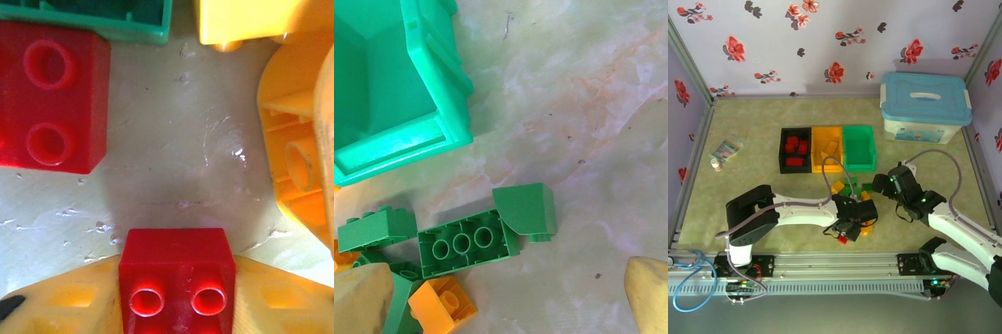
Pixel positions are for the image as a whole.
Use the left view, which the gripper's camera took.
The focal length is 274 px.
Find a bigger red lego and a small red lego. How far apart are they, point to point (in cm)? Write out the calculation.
Bigger red lego: at (24, 90), depth ≈ 5.7 cm
Small red lego: at (175, 275), depth ≈ 7.4 cm
Difference in the image plane ≈ 5.6 cm
Depth difference = 7.4 - 5.7 = 1.7 cm
Total distance = √(difference in the image plane² + depth difference²) = √(5.6² + 1.7²) = 5.9 cm
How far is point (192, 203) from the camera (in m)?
0.088
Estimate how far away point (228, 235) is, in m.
0.092
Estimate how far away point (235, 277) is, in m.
0.074
